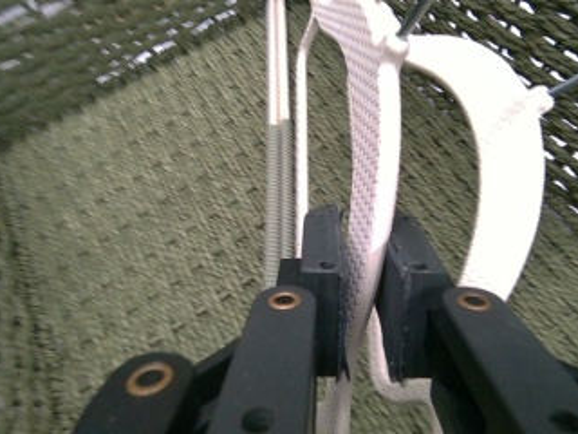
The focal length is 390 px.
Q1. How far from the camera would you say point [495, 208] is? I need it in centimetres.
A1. 8.5 cm

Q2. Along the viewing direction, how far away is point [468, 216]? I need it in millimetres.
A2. 194 mm

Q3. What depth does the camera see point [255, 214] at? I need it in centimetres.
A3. 21.8 cm

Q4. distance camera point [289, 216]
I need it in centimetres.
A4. 21.4 cm

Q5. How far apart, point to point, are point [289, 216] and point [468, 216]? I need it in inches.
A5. 3.7 in

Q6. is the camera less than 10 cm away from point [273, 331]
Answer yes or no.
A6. yes

